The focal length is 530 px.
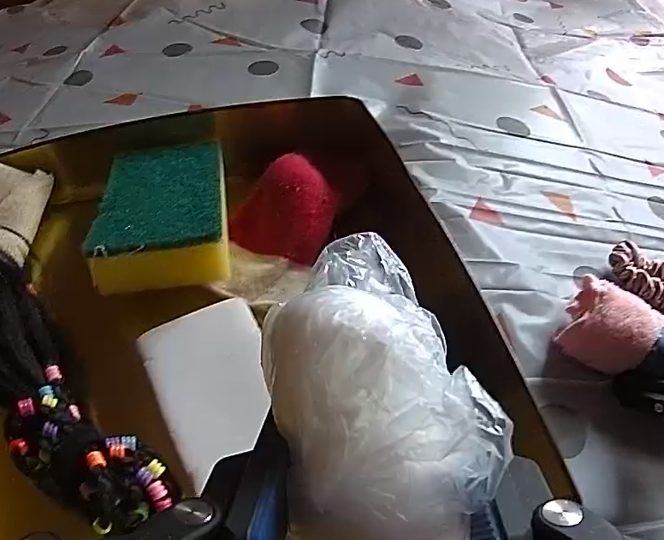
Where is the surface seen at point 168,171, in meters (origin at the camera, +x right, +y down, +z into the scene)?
(-0.093, -0.055, 0.283)

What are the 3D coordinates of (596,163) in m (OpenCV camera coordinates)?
(0.220, -0.091, 0.394)

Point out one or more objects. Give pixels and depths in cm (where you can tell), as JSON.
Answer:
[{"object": "clear plastic bag", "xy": [370, 402]}, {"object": "green-and-yellow sponge", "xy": [161, 218], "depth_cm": 24.7}, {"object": "white block", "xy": [208, 385], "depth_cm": 21.7}]

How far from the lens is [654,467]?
0.714 feet

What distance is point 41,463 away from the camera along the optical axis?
0.180m

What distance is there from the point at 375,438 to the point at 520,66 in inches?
21.38

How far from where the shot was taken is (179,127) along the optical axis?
303 mm

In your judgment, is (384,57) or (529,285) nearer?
(529,285)

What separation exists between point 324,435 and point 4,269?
8.19 inches

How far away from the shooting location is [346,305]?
0.098 m

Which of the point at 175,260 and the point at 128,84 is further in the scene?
the point at 128,84

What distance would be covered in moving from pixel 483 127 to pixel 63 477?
0.378 metres

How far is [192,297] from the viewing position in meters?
0.271

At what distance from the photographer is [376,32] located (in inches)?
20.55

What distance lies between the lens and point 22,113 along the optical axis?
1.287 feet

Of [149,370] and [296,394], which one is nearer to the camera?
[296,394]

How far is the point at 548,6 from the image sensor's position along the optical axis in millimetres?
667

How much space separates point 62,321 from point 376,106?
0.937ft
